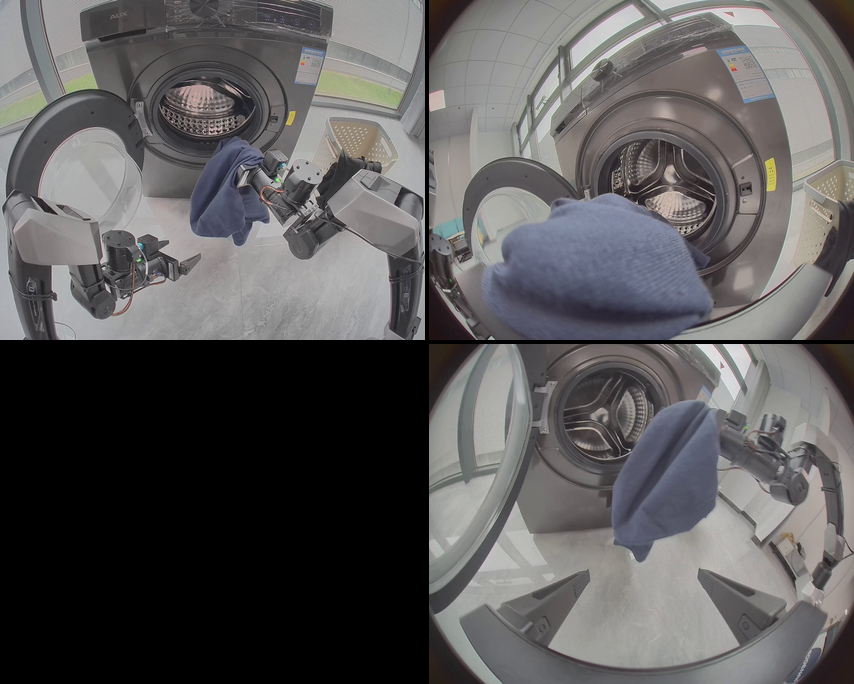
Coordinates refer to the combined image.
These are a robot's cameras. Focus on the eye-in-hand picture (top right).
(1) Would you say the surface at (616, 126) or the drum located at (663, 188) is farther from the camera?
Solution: I'd go with the drum located at (663, 188).
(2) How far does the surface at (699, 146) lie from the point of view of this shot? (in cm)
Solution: About 18.0 cm.
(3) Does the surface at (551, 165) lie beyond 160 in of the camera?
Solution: No.
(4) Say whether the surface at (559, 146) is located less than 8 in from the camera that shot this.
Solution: No.
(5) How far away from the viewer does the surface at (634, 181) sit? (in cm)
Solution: I'd say 60.6 cm.
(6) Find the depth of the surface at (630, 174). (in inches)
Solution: Approximately 24.1 in.
